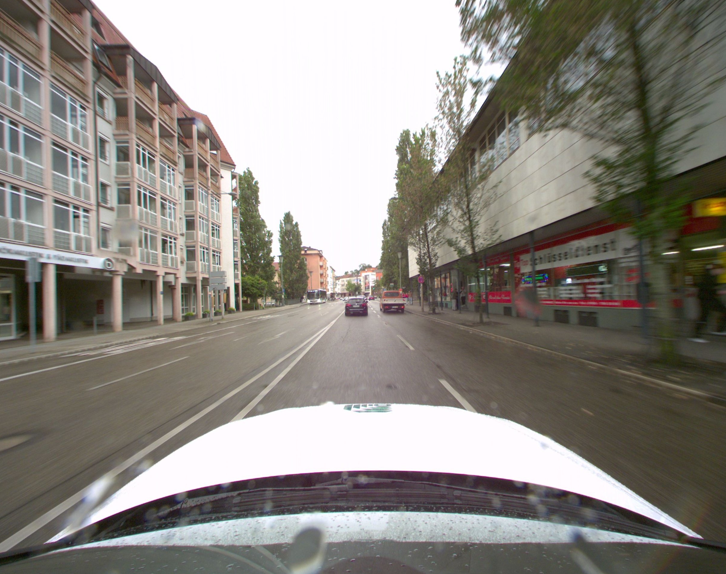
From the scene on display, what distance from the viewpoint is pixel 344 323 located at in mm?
16655

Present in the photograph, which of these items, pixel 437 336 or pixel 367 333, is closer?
pixel 437 336

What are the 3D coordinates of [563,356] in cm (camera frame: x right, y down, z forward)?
(460, 158, 663)

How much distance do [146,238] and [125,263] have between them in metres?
4.05

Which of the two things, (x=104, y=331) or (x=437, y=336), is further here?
(x=104, y=331)

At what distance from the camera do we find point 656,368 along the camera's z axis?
16.9ft

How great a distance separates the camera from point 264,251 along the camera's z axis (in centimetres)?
5460

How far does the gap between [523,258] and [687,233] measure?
6.64 meters

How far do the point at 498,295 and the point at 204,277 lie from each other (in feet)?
82.5

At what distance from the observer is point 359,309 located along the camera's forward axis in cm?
2144

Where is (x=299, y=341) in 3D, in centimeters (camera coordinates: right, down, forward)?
(-225, 192, 1023)

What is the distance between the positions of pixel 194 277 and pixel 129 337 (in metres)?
12.0

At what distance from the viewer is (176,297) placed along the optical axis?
82.0 feet

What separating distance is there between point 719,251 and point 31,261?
24.3 m

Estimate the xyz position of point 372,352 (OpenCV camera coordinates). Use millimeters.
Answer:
(275, 1794, 7991)

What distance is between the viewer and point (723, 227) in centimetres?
734

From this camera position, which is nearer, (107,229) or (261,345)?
(261,345)

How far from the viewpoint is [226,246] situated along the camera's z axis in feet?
118

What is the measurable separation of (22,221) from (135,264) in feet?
18.2

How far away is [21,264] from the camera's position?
13.6 m

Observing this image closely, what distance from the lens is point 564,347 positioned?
7.30m

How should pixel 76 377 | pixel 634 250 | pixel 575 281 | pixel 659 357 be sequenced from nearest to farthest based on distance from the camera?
pixel 659 357
pixel 76 377
pixel 634 250
pixel 575 281

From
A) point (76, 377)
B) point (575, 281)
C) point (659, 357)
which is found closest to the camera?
point (659, 357)
